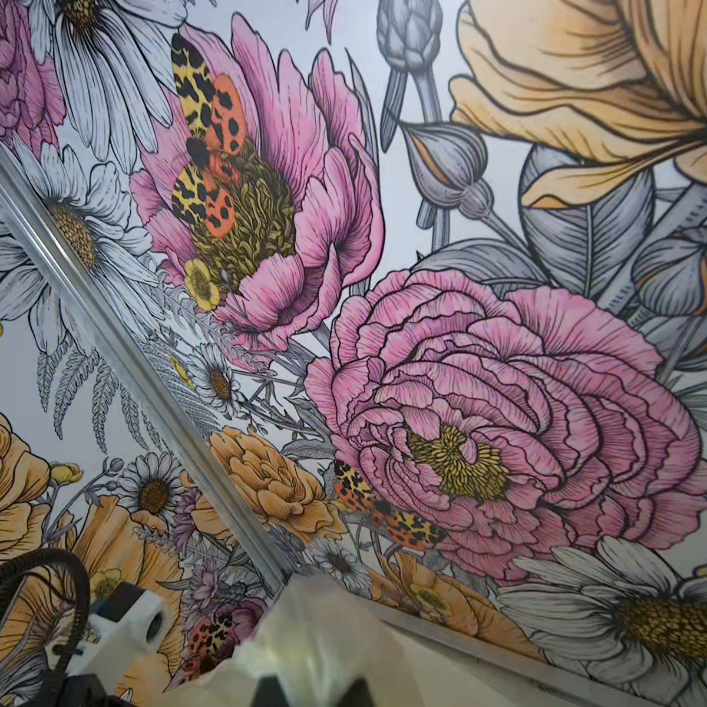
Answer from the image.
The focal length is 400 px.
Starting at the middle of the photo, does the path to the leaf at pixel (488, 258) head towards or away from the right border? towards
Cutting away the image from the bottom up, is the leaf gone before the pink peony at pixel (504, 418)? no
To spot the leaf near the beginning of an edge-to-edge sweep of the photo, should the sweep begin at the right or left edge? right
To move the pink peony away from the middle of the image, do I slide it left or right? right
